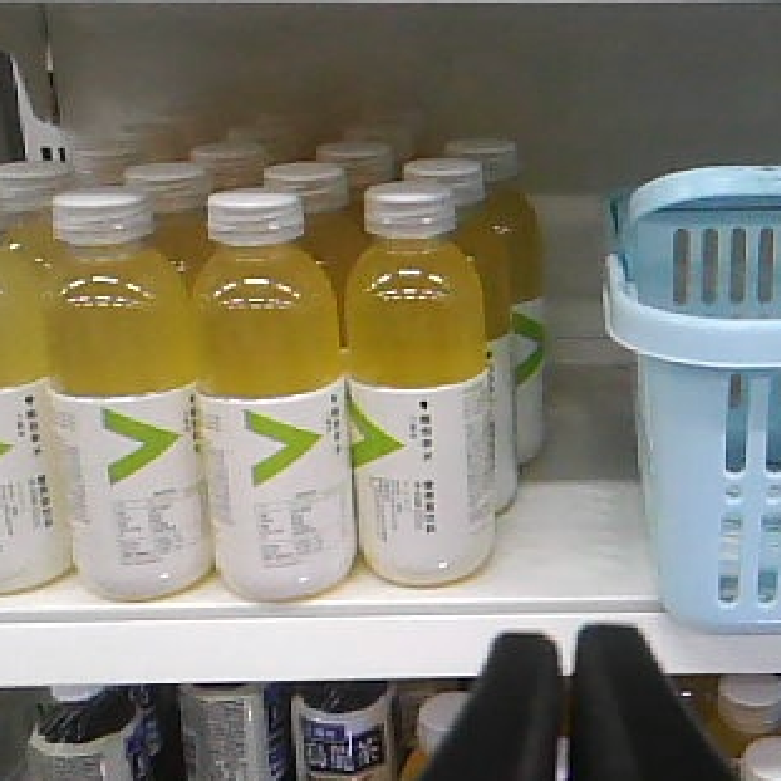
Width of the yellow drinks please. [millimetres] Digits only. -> 63
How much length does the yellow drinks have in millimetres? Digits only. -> 186
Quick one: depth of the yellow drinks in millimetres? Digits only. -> 534
